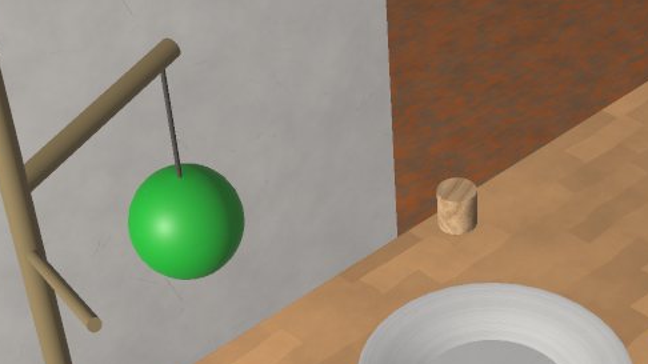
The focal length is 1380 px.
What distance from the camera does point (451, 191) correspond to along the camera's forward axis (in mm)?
885

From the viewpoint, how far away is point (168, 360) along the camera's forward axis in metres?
1.354

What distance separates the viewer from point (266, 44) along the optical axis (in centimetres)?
125.4

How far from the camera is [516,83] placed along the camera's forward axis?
272.2cm

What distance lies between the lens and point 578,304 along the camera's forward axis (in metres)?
0.804

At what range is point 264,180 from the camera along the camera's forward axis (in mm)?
1333
